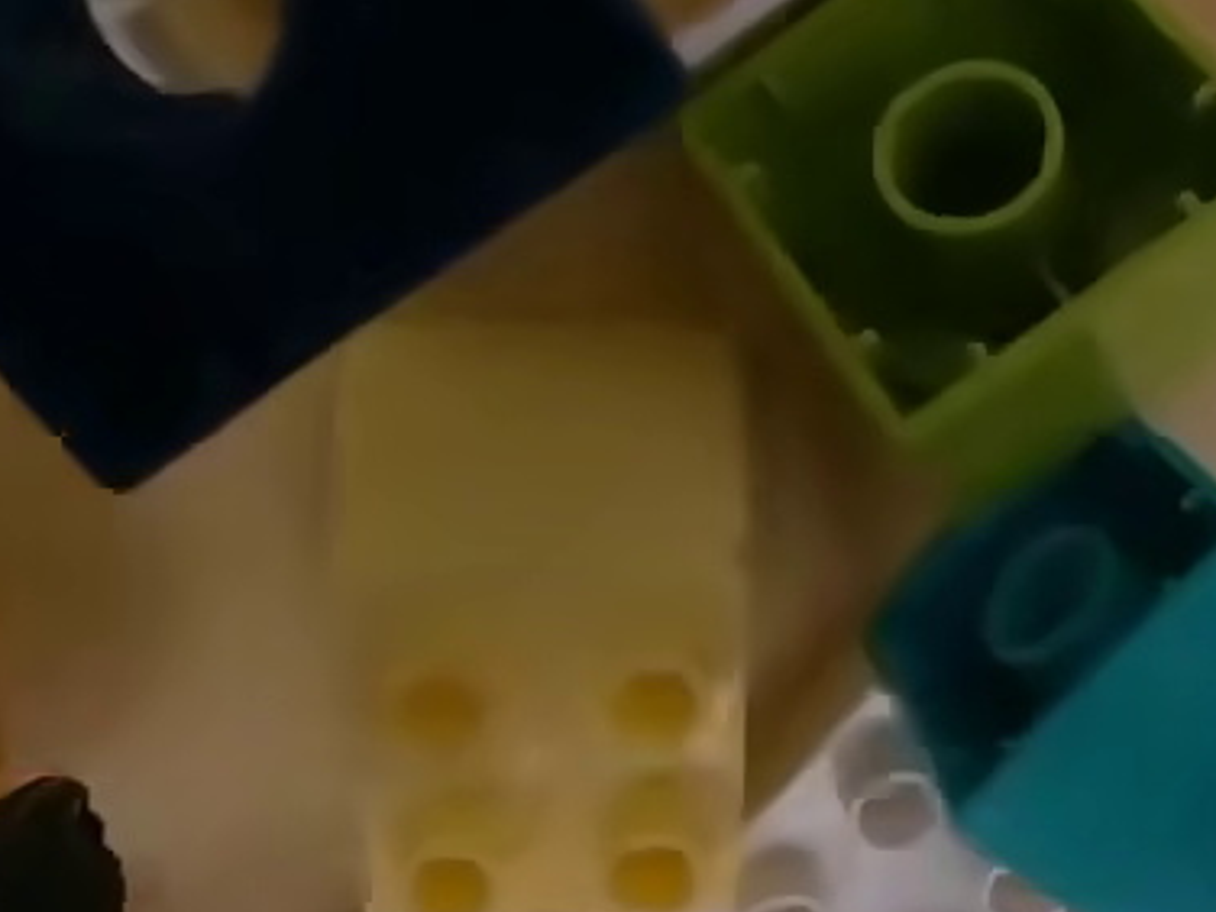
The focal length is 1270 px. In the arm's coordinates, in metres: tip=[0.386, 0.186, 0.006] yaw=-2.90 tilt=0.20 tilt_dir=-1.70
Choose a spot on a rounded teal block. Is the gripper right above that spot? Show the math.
Rounded teal block: at (1152, 726)
Spot straight below the gripper: (709, 796)
Gap right in the image ≈ 0.032 m
Gap up in the image ≈ 0.010 m
Image right, in the arm's axes = (cos(yaw), sin(yaw)) = (cos(-2.90), sin(-2.90)) = (-0.971, -0.239)
Image up, in the arm's axes = (-sin(yaw), cos(yaw)) = (0.239, -0.971)
Move = gap right × image right + gap up × image up = 0.032 × (-0.971, -0.239) + 0.010 × (0.239, -0.971) = (-0.029, -0.017) m
Goal = tip + move = (0.386, 0.186) + (-0.029, -0.017) = (0.357, 0.169) m
Distance to move = √((-0.029)² + (-0.017)²) = 0.034 m
Lined up (within 0.02 m)? 0.034 ≥ 0.02, so no
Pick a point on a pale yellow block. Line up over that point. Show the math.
Pale yellow block: at (544, 616)
Spot straight below the gripper: (709, 796)
Gap right in the image ≈ -0.012 m
Gap up in the image ≈ 0.016 m
Image right, in the arm's axes = (cos(yaw), sin(yaw)) = (cos(-2.90), sin(-2.90)) = (-0.971, -0.239)
Image up, in the arm's axes = (-sin(yaw), cos(yaw)) = (0.239, -0.971)
Move = gap right × image right + gap up × image up = -0.012 × (-0.971, -0.239) + 0.016 × (0.239, -0.971) = (0.015, -0.013) m
Goal = tip + move = (0.386, 0.186) + (0.015, -0.013) = (0.401, 0.173) m
Distance to move = √(0.015² + (-0.013)²) = 0.01985 m
Lined up to begin with (within 0.02 m)? 0.01985 < 0.02, so yes
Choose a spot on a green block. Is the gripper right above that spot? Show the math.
Green block: at (991, 160)
Spot straight below the gripper: (709, 796)
Gap right in the image ≈ 0.022 m
Gap up in the image ≈ 0.050 m
Image right, in the arm's axes = (cos(yaw), sin(yaw)) = (cos(-2.90), sin(-2.90)) = (-0.971, -0.239)
Image up, in the arm's axes = (-sin(yaw), cos(yaw)) = (0.239, -0.971)
Move = gap right × image right + gap up × image up = 0.022 × (-0.971, -0.239) + 0.050 × (0.239, -0.971) = (-0.009, -0.054) m
Goal = tip + move = (0.386, 0.186) + (-0.009, -0.054) = (0.377, 0.132) m
Distance to move = √((-0.009)² + (-0.054)²) = 0.055 m
Lined up (within 0.02 m)? 0.055 ≥ 0.02, so no
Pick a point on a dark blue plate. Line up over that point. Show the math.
Dark blue plate: at (299, 289)
Spot straight below the gripper: (709, 796)
Gap right in the image ≈ -0.020 m
Gap up in the image ≈ 0.048 m
Image right, in the arm's axes = (cos(yaw), sin(yaw)) = (cos(-2.90), sin(-2.90)) = (-0.971, -0.239)
Image up, in the arm's axes = (-sin(yaw), cos(yaw)) = (0.239, -0.971)
Move = gap right × image right + gap up × image up = -0.020 × (-0.971, -0.239) + 0.048 × (0.239, -0.971) = (0.031, -0.042) m
Goal = tip + move = (0.386, 0.186) + (0.031, -0.042) = (0.417, 0.144) m
Distance to move = √(0.031² + (-0.042)²) = 0.052 m
Lined up to begin with (within 0.02 m)? 0.052 ≥ 0.02, so no
